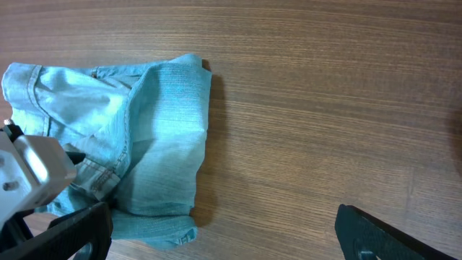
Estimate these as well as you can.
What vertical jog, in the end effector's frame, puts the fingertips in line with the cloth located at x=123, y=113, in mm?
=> down by 34
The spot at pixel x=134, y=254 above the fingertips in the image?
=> no
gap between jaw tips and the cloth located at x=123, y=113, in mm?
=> 250
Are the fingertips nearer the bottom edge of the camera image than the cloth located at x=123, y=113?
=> yes
